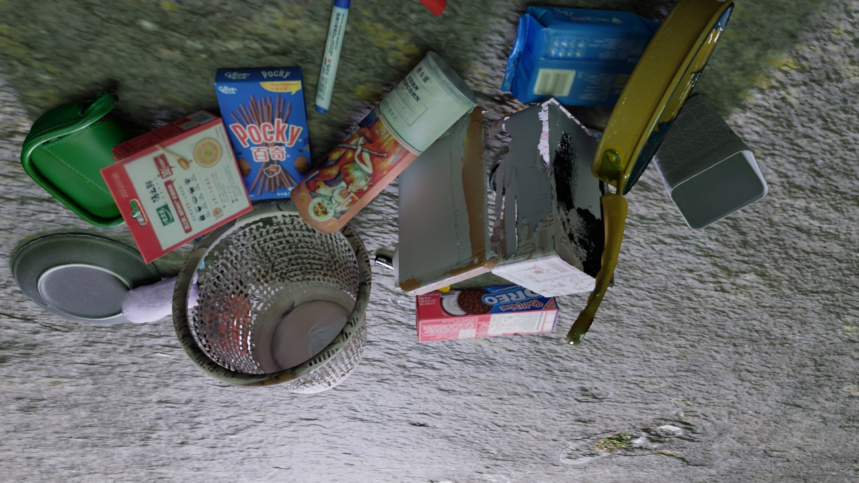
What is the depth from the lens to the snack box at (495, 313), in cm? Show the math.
Opposite edges: (415, 320), (558, 308)
Real size parallel to the image plane ≈ 21.3 cm
Size in pixels = sqrt((558 - 415)^2 + (320 - 308)^2) = 144 px
Focal length ≈ 620 px
Depth = focal length * real size / size in pixels = 620 * 21.3 / 144 = 91.7 cm
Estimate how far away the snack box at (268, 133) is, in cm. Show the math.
Opposite edges: (257, 67), (271, 199)
Real size parallel to the image plane ≈ 14.2 cm
Size in pixels = sqrt((271 - 257)^2 + (199 - 67)^2) = 133 px
Depth = focal length * real size / size in pixels = 620 * 14.2 / 133 = 66.2 cm
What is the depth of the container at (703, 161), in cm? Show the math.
Opposite edges: (691, 96), (747, 205)
Real size parallel to the image plane ≈ 13.9 cm
Size in pixels = sqrt((747 - 691)^2 + (205 - 96)^2) = 123 px
Depth = focal length * real size / size in pixels = 620 * 13.9 / 123 = 70.1 cm
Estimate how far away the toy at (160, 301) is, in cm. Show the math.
Opposite edges: (122, 312), (199, 289)
Real size parallel to the image plane ≈ 10.5 cm
Size in pixels = sqrt((199 - 122)^2 + (312 - 289)^2) = 80 px
Depth = focal length * real size / size in pixels = 620 * 10.5 / 80 = 81.4 cm
